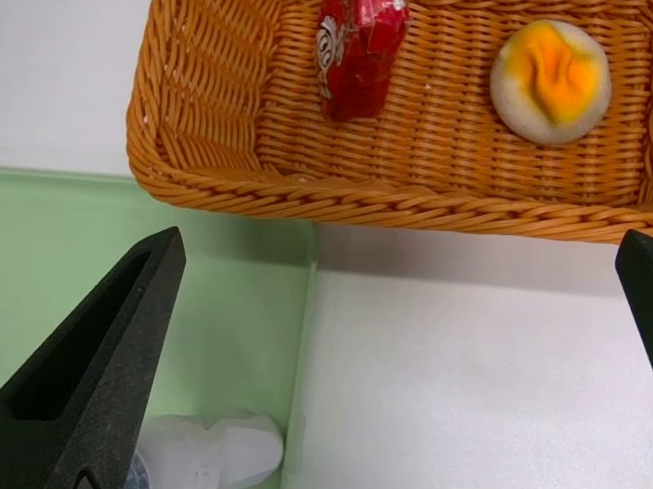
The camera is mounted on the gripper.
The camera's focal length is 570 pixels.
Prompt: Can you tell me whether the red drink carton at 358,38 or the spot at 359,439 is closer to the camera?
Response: The red drink carton at 358,38 is the nearer one.

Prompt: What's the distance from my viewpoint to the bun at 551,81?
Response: Roughly 29.0 cm from the viewpoint.

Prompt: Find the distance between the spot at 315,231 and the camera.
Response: Around 34.0 cm.

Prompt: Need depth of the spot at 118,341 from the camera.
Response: The camera is 8.4 cm from the spot at 118,341.

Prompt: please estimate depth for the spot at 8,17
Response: It's about 42.4 cm away.

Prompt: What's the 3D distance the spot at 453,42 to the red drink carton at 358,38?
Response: 11.1 cm or so.

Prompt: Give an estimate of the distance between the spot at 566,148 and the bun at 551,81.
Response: About 4.5 cm apart.

